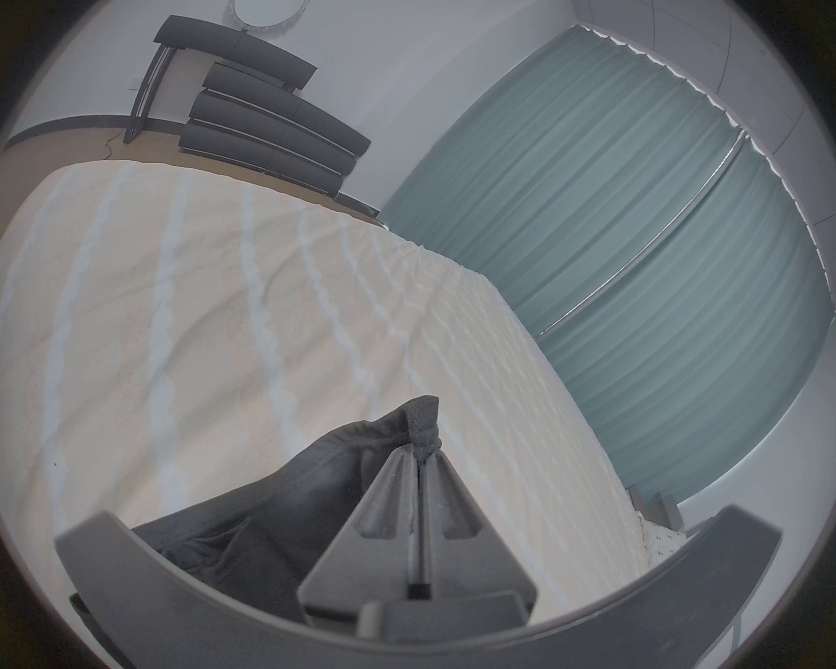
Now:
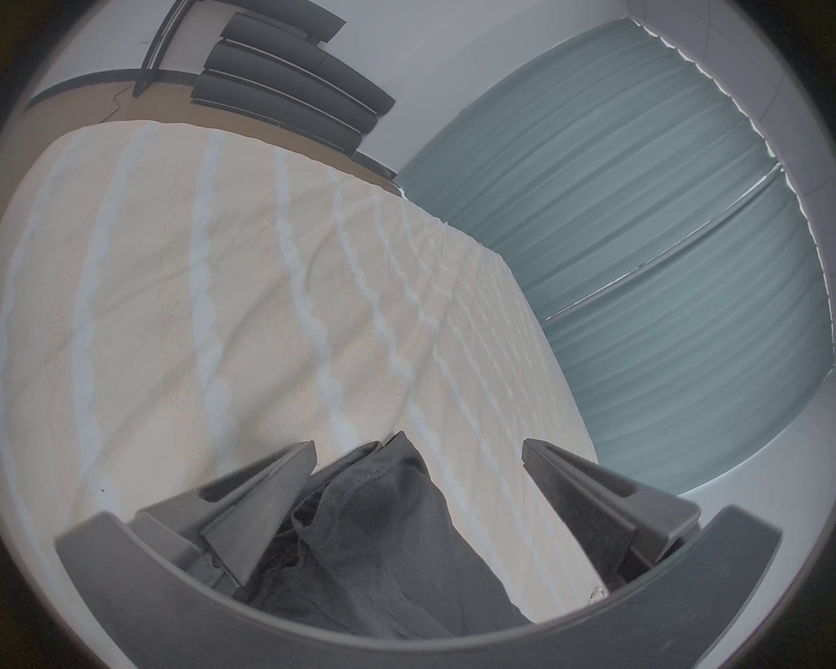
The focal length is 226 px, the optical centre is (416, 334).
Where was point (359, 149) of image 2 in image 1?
[341, 190]
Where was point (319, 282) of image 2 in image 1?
[278, 297]
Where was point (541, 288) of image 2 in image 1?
[531, 303]
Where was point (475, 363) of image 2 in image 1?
[457, 375]
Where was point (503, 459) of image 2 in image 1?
[497, 476]
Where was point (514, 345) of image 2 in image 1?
[505, 358]
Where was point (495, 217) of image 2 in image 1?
[477, 240]
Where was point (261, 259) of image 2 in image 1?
[222, 277]
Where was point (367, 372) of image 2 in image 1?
[324, 382]
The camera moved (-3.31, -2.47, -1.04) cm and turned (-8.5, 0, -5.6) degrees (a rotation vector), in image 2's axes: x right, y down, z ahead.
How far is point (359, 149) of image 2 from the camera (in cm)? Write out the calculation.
In image 1: (341, 190)
Lens distortion: too large to triangulate
Estimated depth ≈ 138.5 cm
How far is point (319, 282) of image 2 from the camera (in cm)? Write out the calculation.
In image 1: (278, 297)
Lens distortion: too large to triangulate
Estimated depth ≈ 17.7 cm
